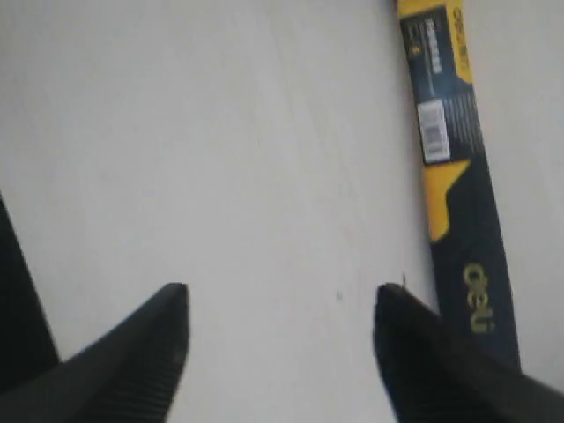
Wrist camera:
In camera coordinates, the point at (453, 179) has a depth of 19.7 centimeters.
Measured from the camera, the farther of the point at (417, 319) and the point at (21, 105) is the point at (21, 105).
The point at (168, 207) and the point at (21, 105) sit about 11.3 centimeters from each other.
